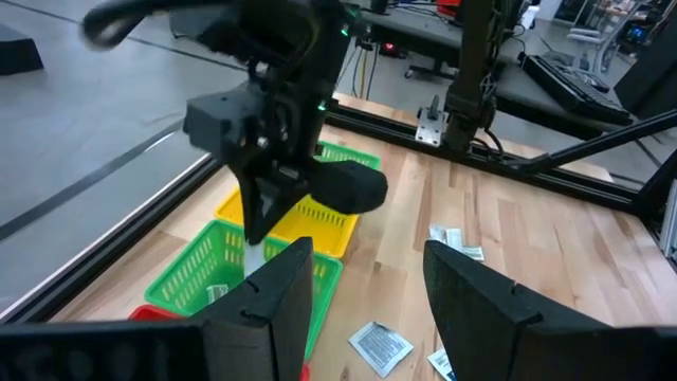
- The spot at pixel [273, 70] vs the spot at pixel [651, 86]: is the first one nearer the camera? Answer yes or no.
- Yes.
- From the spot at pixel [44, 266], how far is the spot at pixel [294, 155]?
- 148.5 cm or so.
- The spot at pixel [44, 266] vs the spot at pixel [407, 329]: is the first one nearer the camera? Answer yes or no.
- No.
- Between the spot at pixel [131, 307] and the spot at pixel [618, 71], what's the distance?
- Best guess: 454.1 cm.
